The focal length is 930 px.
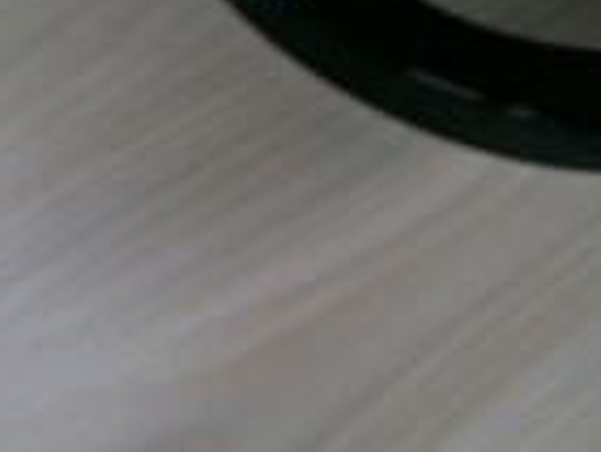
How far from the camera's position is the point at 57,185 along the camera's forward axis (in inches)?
9.60

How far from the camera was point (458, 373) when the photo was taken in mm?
249

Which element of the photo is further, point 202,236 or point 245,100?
point 245,100

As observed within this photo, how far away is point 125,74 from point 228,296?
0.250 feet

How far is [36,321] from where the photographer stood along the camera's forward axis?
22.3 centimetres

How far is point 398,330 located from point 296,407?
0.121ft

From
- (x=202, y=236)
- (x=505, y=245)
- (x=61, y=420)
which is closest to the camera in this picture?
(x=61, y=420)

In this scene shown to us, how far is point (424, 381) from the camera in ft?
0.804

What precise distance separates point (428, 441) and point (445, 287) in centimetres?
4.4

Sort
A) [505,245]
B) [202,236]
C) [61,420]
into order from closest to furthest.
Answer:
[61,420], [202,236], [505,245]

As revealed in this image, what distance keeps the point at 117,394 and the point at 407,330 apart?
7.9 centimetres

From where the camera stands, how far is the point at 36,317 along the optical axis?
0.733 ft

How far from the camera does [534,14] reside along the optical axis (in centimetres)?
32.7

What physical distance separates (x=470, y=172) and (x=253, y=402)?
0.101m

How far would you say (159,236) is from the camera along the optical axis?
0.245 metres

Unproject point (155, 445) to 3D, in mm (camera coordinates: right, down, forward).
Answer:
(-35, 52, 216)

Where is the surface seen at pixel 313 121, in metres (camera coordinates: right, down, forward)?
(0.003, -0.031, 0.279)

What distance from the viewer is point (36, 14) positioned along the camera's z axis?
0.893 feet

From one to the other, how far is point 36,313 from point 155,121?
0.070 metres

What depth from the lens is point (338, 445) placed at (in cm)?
23.0

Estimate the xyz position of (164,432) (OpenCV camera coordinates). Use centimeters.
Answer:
(-3.3, 4.9, 21.8)

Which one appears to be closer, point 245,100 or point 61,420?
point 61,420

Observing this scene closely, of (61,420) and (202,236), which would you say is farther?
(202,236)
